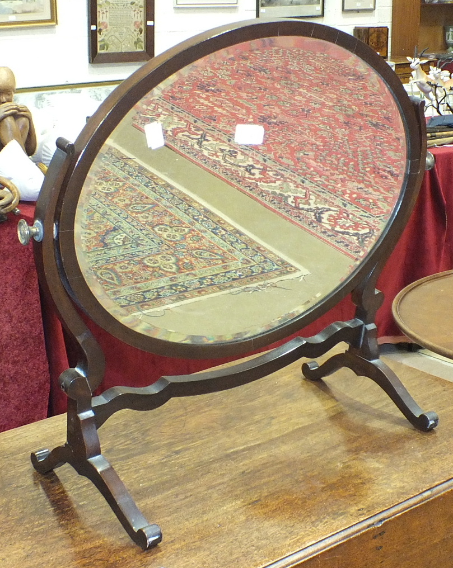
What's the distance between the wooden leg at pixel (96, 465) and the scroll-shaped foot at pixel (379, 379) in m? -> 0.41
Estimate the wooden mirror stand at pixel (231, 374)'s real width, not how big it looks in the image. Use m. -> 0.60
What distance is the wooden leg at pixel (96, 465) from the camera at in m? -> 1.17
